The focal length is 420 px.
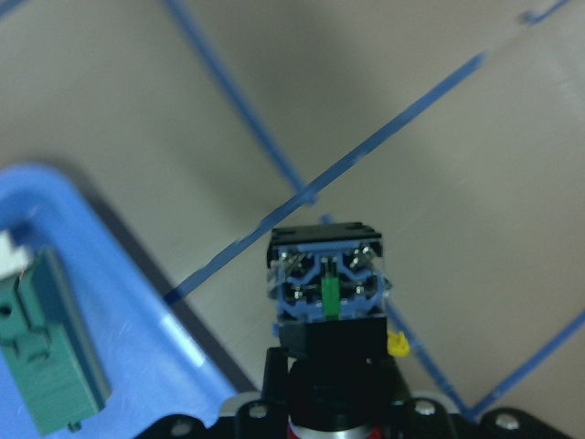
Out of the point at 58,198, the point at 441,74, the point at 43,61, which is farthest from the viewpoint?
the point at 441,74

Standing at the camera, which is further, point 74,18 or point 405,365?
point 405,365

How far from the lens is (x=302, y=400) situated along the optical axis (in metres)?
0.137

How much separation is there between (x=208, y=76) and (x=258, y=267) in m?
0.153

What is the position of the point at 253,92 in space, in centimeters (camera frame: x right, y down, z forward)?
(-3.2, -10.0, 33.1)

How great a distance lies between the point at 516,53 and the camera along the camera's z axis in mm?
358

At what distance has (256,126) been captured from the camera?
13.07 inches

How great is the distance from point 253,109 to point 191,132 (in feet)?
0.168

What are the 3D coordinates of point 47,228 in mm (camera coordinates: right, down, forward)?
(-181, 5, 311)

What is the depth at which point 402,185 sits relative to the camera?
0.348m

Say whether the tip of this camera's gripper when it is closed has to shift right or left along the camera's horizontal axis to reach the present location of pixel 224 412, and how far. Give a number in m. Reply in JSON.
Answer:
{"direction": "left", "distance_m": 0.032}

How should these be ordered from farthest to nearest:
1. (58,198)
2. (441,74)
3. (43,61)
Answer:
(441,74), (43,61), (58,198)

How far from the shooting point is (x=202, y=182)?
0.328 meters

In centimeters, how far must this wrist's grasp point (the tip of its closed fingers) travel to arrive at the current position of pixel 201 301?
18.9

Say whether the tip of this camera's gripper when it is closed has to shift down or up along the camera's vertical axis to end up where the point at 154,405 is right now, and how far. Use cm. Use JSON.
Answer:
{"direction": "down", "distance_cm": 8.4}

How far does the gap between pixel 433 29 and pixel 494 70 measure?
0.206 feet

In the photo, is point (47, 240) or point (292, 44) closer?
point (47, 240)

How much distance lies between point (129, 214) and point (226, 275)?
8.7 centimetres

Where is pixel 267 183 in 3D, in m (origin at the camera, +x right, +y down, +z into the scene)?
(-0.022, -0.030, 0.334)

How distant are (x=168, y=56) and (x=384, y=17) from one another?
0.174 metres

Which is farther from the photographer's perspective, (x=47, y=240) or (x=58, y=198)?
(x=47, y=240)

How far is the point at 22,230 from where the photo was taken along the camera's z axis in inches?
12.13

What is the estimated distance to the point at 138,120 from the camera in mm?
321

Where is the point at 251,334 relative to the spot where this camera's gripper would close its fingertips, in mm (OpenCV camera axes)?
(-47, 32, 175)

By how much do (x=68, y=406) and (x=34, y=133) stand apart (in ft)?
0.646

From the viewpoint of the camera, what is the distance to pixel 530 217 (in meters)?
0.363

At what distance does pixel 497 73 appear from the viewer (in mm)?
356
